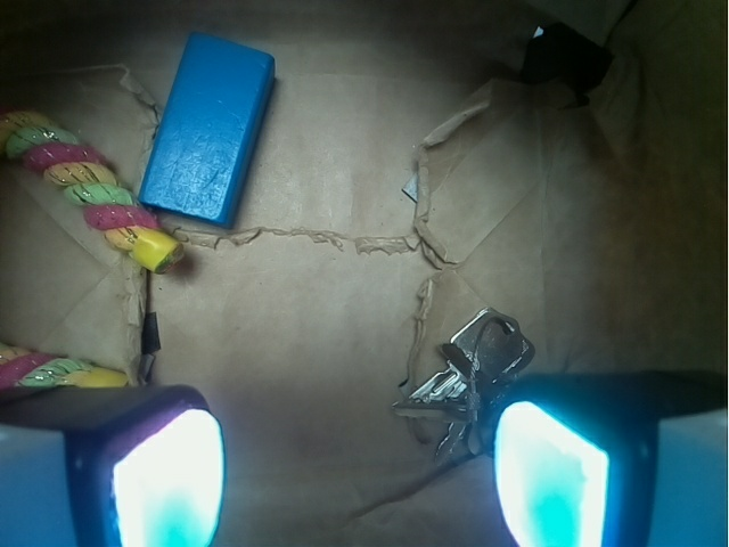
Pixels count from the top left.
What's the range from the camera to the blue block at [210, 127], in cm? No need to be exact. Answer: 12
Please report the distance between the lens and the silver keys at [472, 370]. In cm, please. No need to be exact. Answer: 15
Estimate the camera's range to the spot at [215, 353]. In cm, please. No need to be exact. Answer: 14
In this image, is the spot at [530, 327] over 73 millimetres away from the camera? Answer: yep
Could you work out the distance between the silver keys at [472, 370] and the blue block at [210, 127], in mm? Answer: 131
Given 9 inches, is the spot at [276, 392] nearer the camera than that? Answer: yep
